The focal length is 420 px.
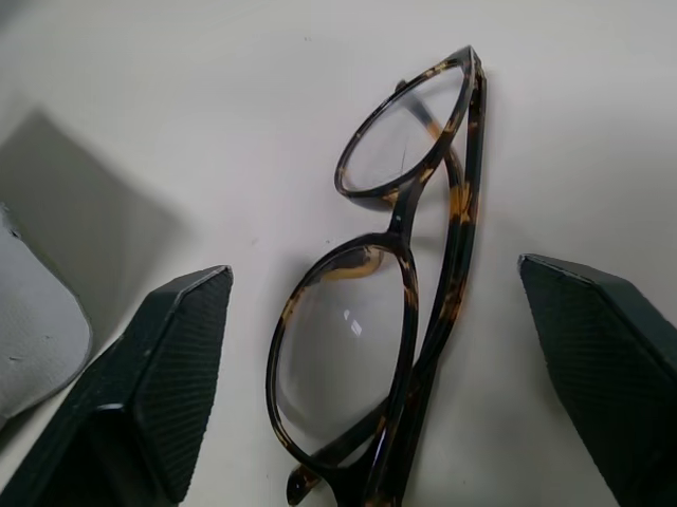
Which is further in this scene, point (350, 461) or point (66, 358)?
point (66, 358)

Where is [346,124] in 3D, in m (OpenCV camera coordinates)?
(0.004, -0.049, 0.161)

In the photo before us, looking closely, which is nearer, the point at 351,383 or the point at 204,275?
the point at 204,275

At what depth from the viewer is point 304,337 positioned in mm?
124

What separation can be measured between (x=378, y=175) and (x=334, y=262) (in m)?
0.04

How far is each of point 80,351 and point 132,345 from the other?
97 millimetres

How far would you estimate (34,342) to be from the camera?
14.6 cm

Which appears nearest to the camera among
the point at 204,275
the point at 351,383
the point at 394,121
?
the point at 204,275

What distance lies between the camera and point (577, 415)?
76 millimetres

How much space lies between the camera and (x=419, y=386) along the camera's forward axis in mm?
104

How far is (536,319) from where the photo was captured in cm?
8.9

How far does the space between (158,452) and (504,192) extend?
112 mm

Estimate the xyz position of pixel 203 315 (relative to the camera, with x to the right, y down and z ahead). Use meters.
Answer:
(-0.025, 0.012, 0.081)

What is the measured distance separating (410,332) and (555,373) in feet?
0.11

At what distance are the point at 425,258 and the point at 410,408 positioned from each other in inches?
1.72

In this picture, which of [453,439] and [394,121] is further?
[394,121]

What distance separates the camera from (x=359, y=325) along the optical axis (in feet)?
0.40

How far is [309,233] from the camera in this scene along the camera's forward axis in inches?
5.57

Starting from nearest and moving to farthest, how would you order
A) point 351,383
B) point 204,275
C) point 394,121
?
point 204,275, point 351,383, point 394,121

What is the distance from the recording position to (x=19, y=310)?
154 millimetres

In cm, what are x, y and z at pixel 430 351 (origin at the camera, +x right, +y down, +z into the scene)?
(2.4, 2.5, 10.7)

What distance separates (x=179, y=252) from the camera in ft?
0.50

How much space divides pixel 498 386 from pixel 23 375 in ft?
0.49
